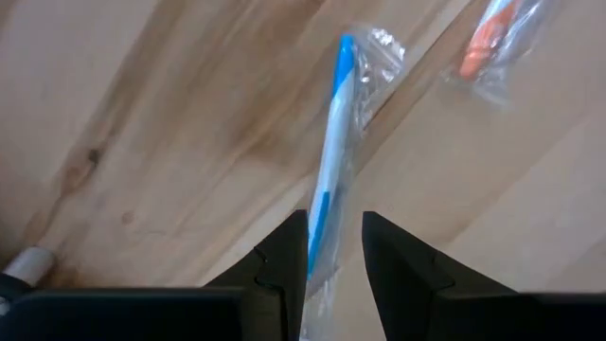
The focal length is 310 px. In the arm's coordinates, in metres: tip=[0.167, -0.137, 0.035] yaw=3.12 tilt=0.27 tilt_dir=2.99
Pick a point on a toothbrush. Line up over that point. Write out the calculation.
Toothbrush: pixel (329, 180)
Spot straight below the gripper: (304, 182)
Offset right in the image: about 0.009 m
Offset up in the image: about 0.004 m
Image right, in the arm's axes = (cos(yaw), sin(yaw)) = (cos(3.12), sin(3.12)) = (-1.000, 0.022)
Image up, in the arm's axes = (-sin(yaw), cos(yaw)) = (-0.022, -1.000)
Move = offset right * image right + offset up * image up = 0.009 * (-1.000, 0.022) + 0.004 * (-0.022, -1.000) = (-0.009, -0.004) m
Goal = tip + move = (0.167, -0.137) + (-0.009, -0.004) = (0.158, -0.141) m
Length of the move = sqrt((-0.009)^2 + (-0.004)^2) = 0.010 m
Lined up already (within 0.02 m)? 0.010 < 0.02, so yes
